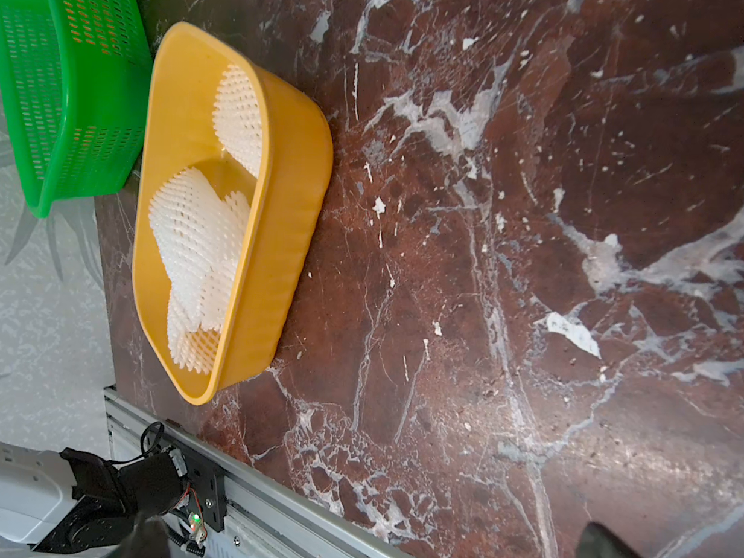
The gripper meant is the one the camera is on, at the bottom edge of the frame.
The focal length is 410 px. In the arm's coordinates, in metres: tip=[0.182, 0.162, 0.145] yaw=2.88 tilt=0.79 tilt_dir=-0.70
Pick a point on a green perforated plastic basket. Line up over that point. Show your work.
Green perforated plastic basket: at (74, 60)
Going straight down, the gripper lands at: (567, 383)
Error right in the image: about -0.395 m
Error up in the image: about 0.208 m
Image right, in the arm's axes = (cos(yaw), sin(yaw)) = (cos(2.88), sin(2.88)) = (-0.966, 0.259)
Image up, in the arm's axes = (-sin(yaw), cos(yaw)) = (-0.259, -0.966)
Move = error right * image right + error up * image up = -0.395 * (-0.966, 0.259) + 0.208 * (-0.259, -0.966) = (0.328, -0.303) m
New position = tip + move = (0.182, 0.162) + (0.328, -0.303) = (0.510, -0.141) m
Length of the move = sqrt(0.328^2 + (-0.303)^2) = 0.447 m
Lined up before moving (within 0.02 m)? 0.447 >= 0.02, so no
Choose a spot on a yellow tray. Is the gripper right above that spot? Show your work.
Yellow tray: at (287, 191)
Going straight down, the gripper lands at: (567, 383)
Error right in the image: about -0.156 m
Error up in the image: about 0.091 m
Image right, in the arm's axes = (cos(yaw), sin(yaw)) = (cos(2.88), sin(2.88)) = (-0.966, 0.259)
Image up, in the arm's axes = (-sin(yaw), cos(yaw)) = (-0.259, -0.966)
Move = error right * image right + error up * image up = -0.156 * (-0.966, 0.259) + 0.091 * (-0.259, -0.966) = (0.127, -0.128) m
New position = tip + move = (0.182, 0.162) + (0.127, -0.128) = (0.309, 0.034) m
Length of the move = sqrt(0.127^2 + (-0.128)^2) = 0.180 m
Lined up (within 0.02 m)? 0.180 >= 0.02, so no
